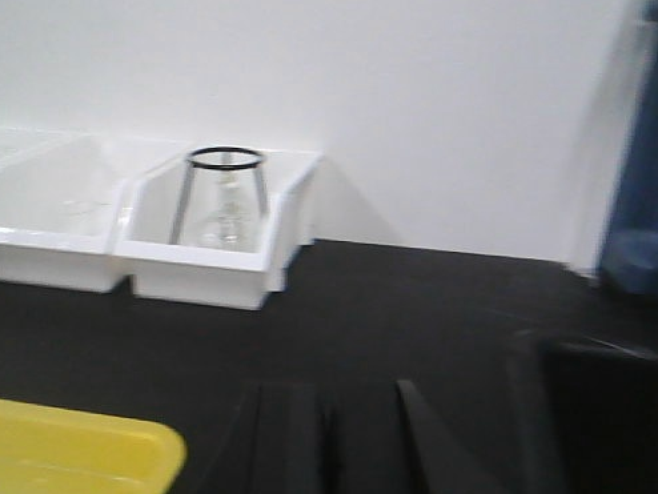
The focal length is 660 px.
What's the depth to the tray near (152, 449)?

Approx. 16.1 inches.

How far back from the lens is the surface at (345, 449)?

Approx. 3.8 inches.

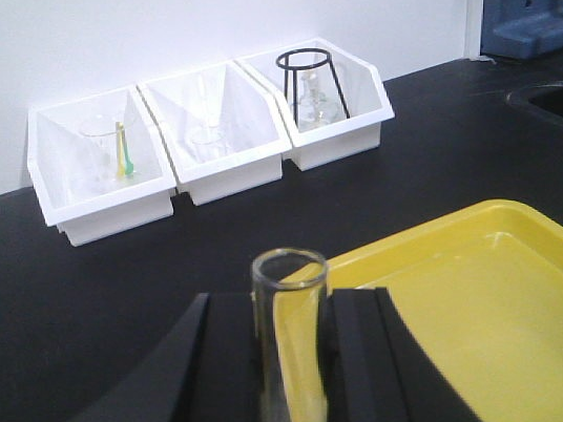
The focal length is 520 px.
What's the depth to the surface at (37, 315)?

Approx. 22.3 inches.

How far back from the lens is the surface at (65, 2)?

Approx. 27.7 inches.

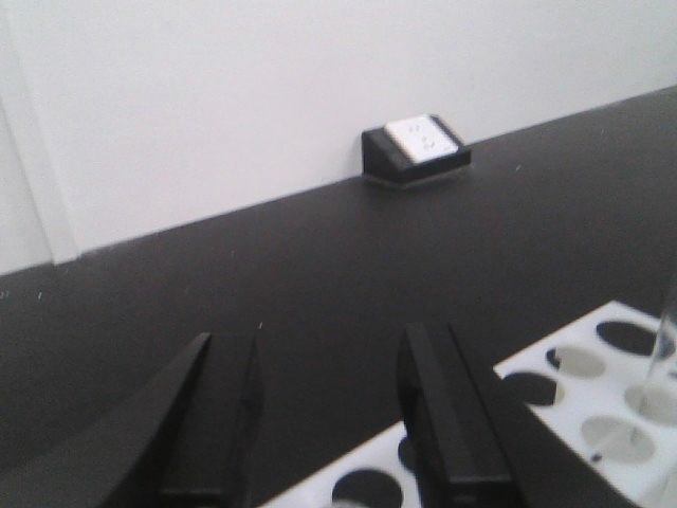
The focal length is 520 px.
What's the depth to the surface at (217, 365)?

Approx. 4.0 inches.

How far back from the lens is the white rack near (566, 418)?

Approx. 7.8 inches.

